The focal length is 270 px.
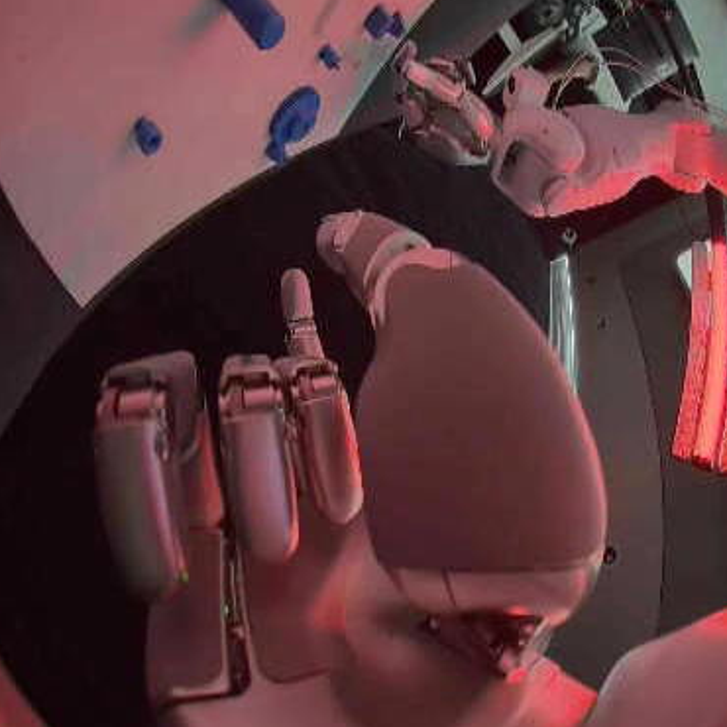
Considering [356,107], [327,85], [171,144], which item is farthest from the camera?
[356,107]

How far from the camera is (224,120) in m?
0.154

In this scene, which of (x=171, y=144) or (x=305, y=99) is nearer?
(x=171, y=144)

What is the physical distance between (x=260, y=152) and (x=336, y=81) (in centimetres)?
10.7

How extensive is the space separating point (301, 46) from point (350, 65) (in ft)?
0.325

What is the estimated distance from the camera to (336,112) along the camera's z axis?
0.973ft

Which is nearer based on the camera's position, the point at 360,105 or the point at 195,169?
the point at 195,169

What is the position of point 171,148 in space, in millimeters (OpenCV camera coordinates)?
(-137, -117, 131)

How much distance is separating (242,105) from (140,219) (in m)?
0.111

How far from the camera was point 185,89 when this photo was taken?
101 millimetres

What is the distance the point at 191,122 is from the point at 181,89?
0.100ft

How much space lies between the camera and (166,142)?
0.399ft

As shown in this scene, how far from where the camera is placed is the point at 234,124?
167 millimetres

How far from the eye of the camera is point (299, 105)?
0.200 metres

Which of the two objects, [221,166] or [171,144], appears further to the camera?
[221,166]

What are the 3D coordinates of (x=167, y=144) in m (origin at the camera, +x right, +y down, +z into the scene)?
(-0.135, -0.115, 0.124)

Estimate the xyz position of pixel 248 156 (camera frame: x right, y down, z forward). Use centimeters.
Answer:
(-12.1, -16.9, 22.4)

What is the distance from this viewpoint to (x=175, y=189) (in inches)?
6.66

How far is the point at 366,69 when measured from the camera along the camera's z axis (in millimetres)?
241

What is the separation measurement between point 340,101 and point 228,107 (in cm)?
18.8

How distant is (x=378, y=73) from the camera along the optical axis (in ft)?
0.884

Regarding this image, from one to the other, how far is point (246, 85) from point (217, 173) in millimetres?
86

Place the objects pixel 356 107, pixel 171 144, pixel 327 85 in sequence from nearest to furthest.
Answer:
pixel 171 144 < pixel 327 85 < pixel 356 107
